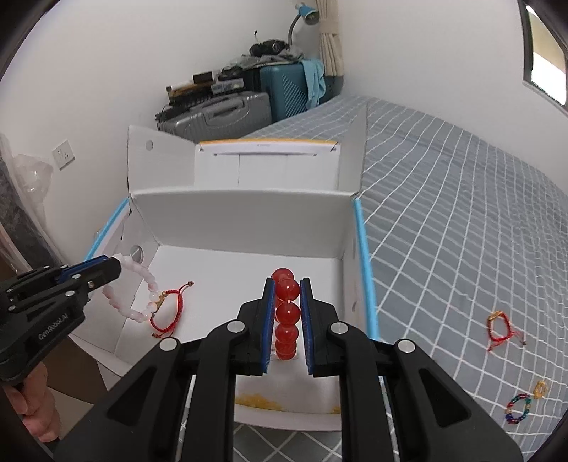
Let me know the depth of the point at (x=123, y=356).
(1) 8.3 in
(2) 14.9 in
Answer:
1
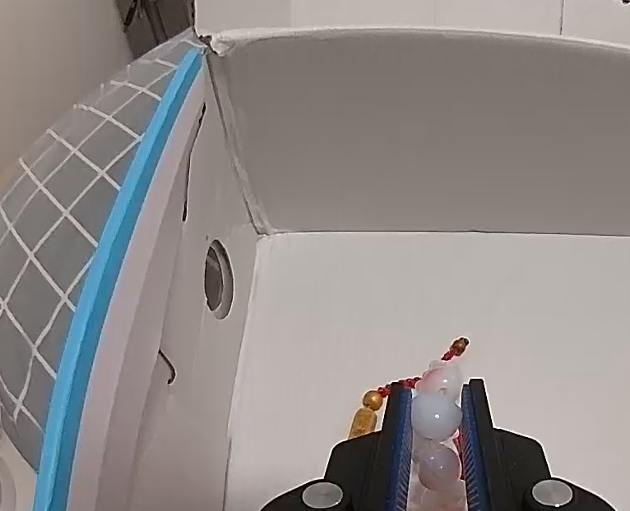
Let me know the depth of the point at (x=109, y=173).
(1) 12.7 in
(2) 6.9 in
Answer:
1
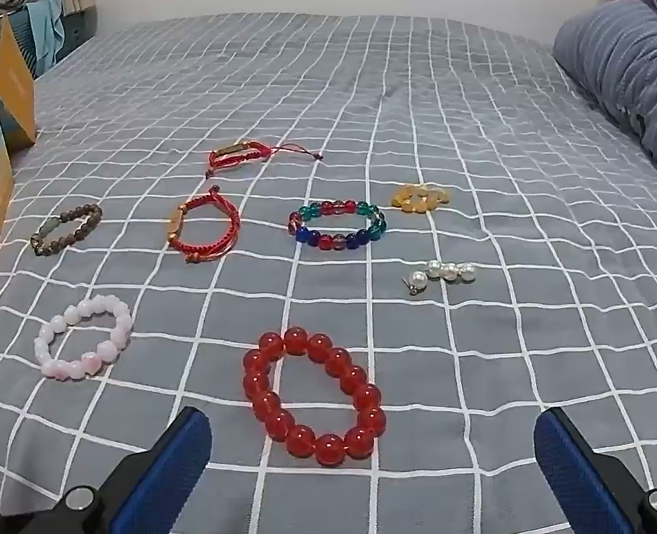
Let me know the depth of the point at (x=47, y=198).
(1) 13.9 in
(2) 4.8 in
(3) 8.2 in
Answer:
1
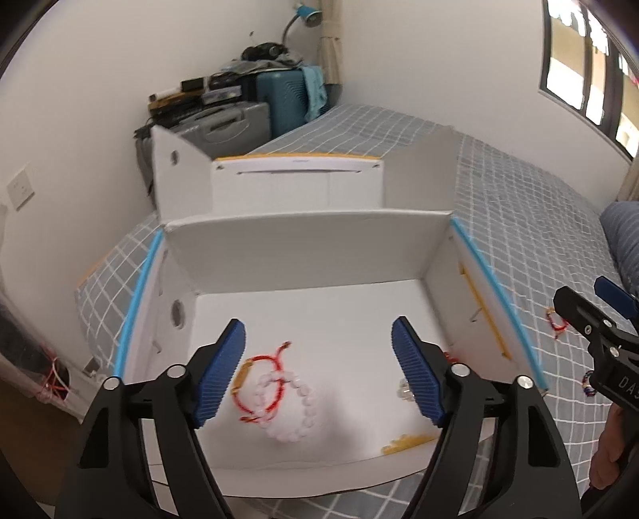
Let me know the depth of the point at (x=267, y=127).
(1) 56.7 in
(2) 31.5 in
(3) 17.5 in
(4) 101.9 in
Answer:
2
